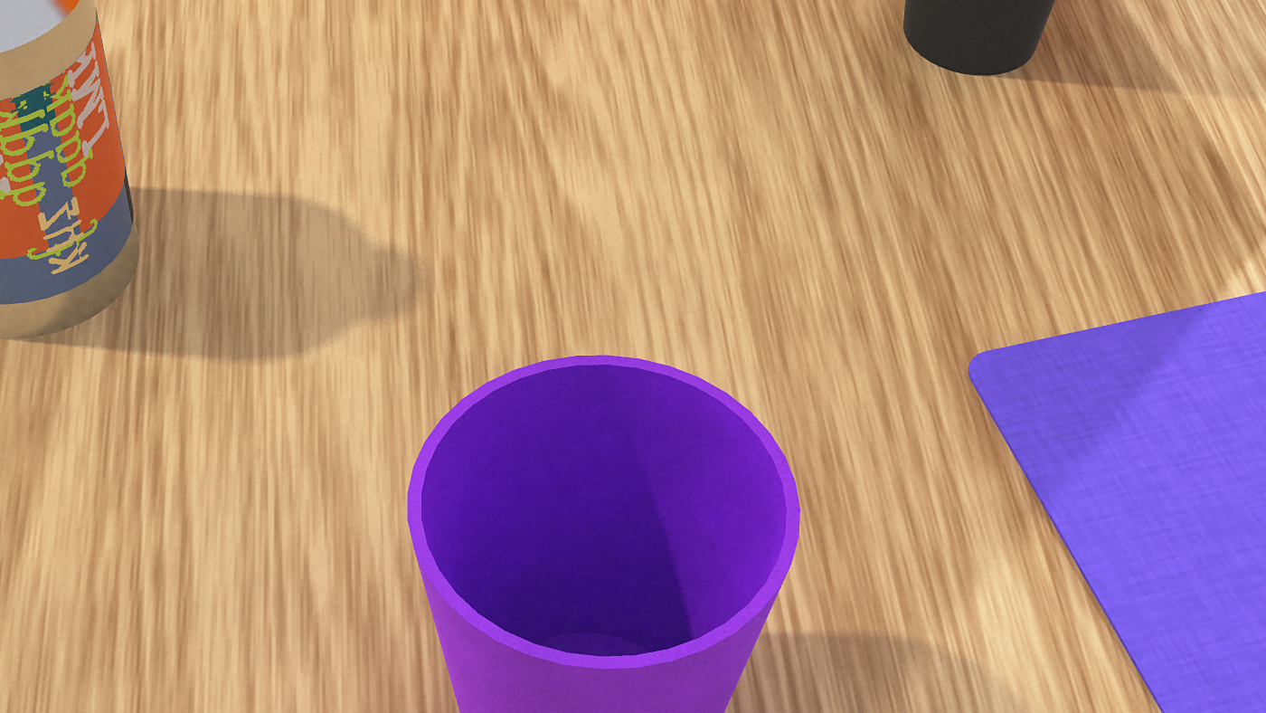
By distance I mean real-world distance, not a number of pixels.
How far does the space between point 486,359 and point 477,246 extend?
0.157 ft

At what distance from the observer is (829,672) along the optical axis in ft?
1.676

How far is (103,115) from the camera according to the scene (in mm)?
545

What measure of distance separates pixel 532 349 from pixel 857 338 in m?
0.100

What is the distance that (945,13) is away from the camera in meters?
0.663

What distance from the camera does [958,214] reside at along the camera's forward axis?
632 millimetres

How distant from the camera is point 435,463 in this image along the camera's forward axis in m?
0.432

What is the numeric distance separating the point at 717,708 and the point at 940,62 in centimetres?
31.5

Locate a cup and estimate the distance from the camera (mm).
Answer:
[600,538], 487 mm

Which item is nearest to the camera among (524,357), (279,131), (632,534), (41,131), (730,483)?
(730,483)

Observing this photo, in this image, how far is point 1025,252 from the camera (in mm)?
622

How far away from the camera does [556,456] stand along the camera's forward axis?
46.7cm

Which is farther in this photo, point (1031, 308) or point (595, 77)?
point (595, 77)

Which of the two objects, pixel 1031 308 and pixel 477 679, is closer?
pixel 477 679

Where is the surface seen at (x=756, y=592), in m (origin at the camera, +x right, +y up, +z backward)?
(0.028, -0.054, -0.442)

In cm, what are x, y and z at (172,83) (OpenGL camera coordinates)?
(-15.6, 9.2, -65.3)

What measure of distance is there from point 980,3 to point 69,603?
1.165 feet

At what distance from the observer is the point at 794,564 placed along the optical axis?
0.534 m
